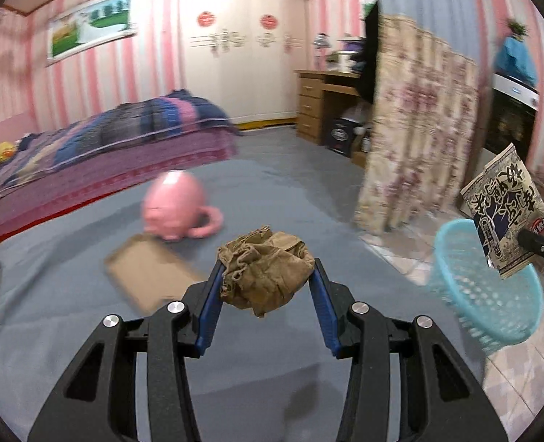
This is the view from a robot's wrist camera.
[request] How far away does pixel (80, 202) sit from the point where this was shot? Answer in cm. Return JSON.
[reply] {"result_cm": 87.0}
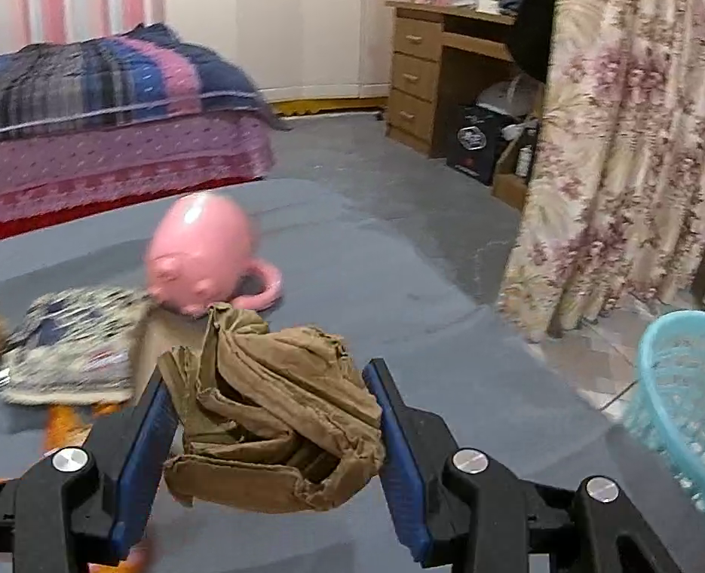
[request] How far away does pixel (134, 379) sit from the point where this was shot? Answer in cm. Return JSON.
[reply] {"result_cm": 27.3}
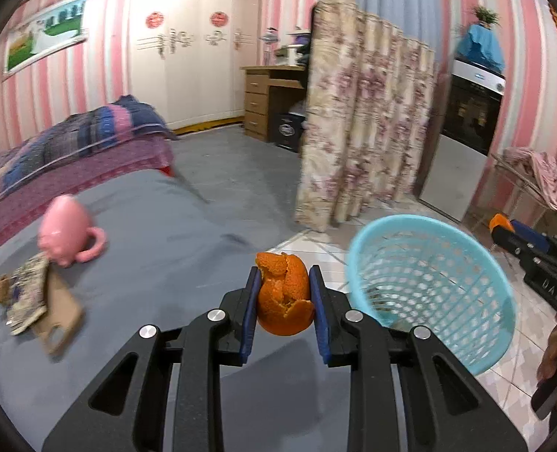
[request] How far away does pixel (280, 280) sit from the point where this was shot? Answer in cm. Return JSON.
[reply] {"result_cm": 10.7}
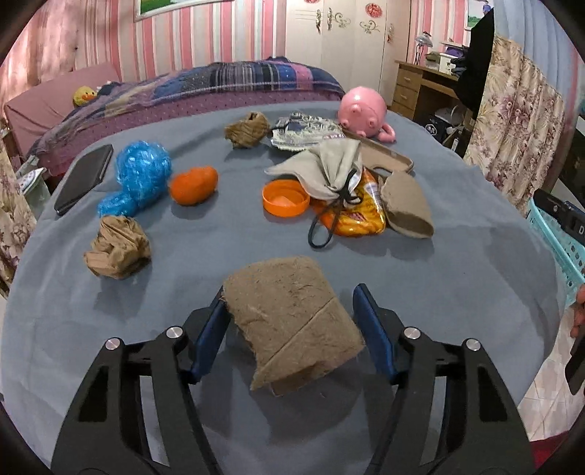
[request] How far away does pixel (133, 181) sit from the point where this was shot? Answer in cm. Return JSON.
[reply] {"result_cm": 16.3}
